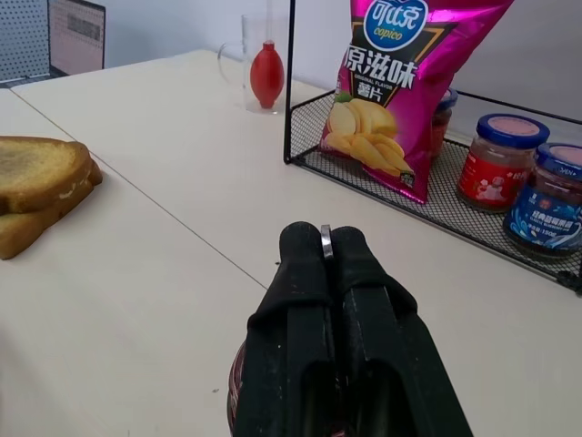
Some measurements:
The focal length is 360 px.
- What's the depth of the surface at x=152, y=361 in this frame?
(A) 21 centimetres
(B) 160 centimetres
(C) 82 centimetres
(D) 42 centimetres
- (A)
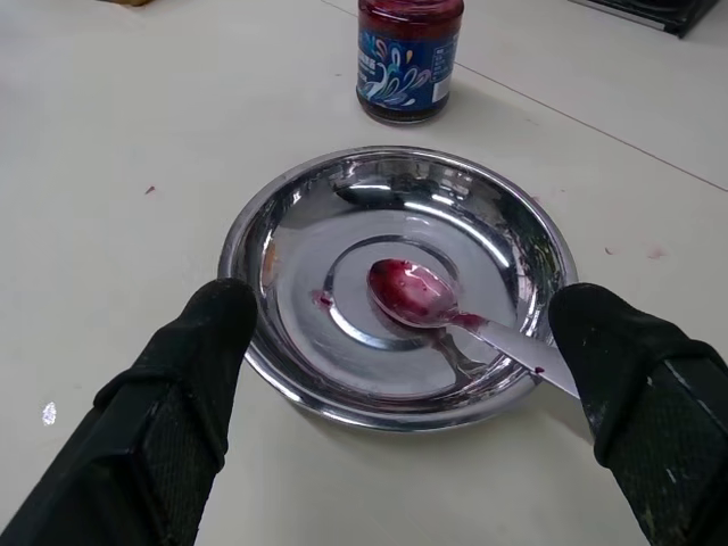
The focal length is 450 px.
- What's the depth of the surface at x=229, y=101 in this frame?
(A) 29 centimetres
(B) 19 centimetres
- (A)
